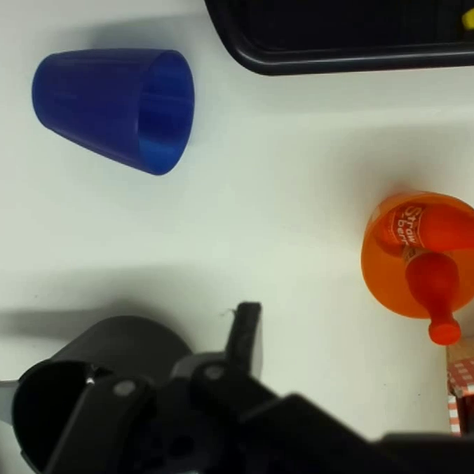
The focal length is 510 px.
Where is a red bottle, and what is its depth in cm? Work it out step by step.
Position in the image: (432, 271)
Opposite edges: (430, 251), (436, 343)
Apparent span = sqrt((436 - 430)^2 + (343 - 251)^2) = 92 px
True span: about 5.5 cm
Distance = focal length * true span / apparent span = 510 * 5.5 / 92 = 30.5 cm
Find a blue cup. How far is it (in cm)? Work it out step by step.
Position in the image: (111, 93)
Opposite edges: (36, 112), (193, 112)
Apparent span = 193 - 36 = 157 px
True span: about 9.6 cm
Distance = focal length * true span / apparent span = 510 * 9.6 / 157 = 31.2 cm
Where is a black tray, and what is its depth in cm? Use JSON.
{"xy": [285, 36], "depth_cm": 33.7}
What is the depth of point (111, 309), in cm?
40.9
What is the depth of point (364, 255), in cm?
31.4
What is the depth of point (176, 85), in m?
0.336
